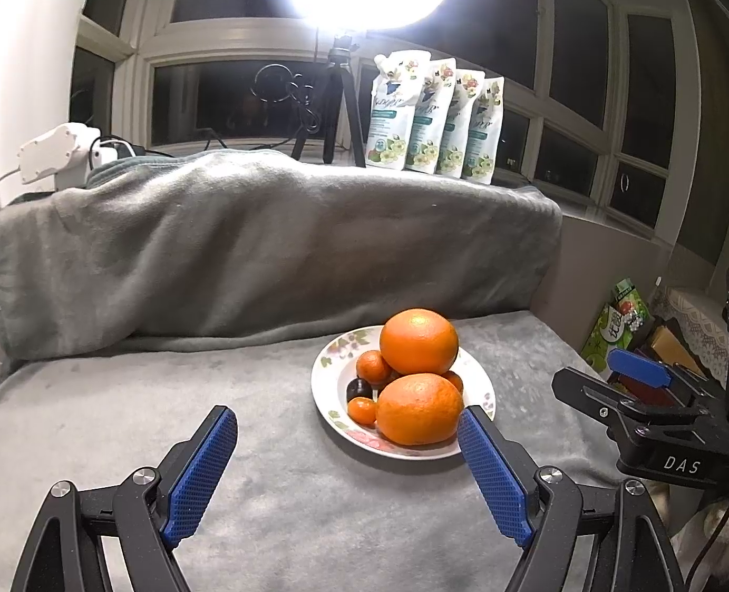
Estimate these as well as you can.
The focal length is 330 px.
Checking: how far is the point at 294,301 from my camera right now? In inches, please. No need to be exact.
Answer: 15 in
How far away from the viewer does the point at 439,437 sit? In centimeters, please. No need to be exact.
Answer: 23 cm
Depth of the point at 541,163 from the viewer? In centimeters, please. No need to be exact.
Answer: 134 cm
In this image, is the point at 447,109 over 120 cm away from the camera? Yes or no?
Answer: no
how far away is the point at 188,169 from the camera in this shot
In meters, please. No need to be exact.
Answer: 0.28 m
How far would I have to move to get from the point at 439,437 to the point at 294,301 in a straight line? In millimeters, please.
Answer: 222 mm
